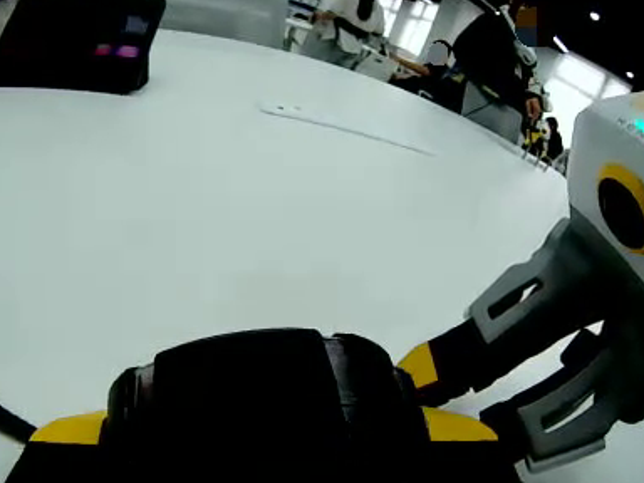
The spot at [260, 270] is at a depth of 21.3 cm.
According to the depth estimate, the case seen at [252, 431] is 6.8 cm from the camera.
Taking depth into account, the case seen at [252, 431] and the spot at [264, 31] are 113.6 cm apart.
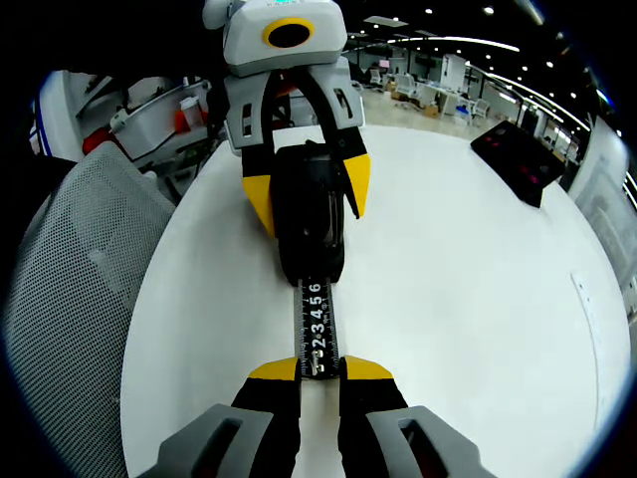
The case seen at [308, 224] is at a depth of 13.3 cm.
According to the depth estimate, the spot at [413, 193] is 23.0 cm from the camera.
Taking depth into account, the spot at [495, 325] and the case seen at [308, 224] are 18.0 cm apart.
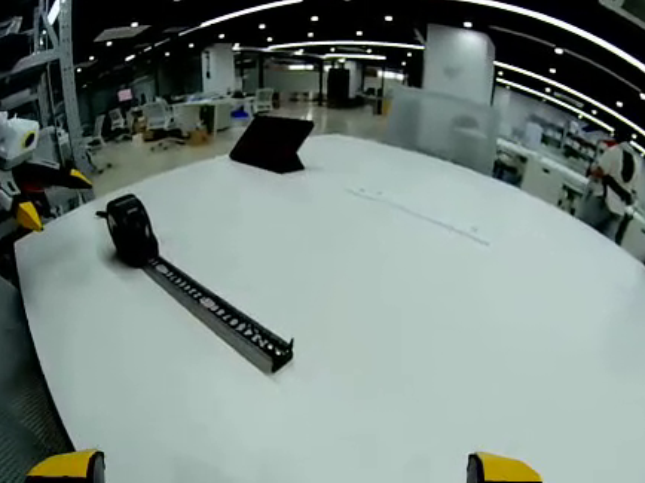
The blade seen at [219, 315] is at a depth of 27.1 cm.
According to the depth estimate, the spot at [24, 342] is 22.0 cm from the camera.
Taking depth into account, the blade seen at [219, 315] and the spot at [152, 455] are 14.1 cm apart.
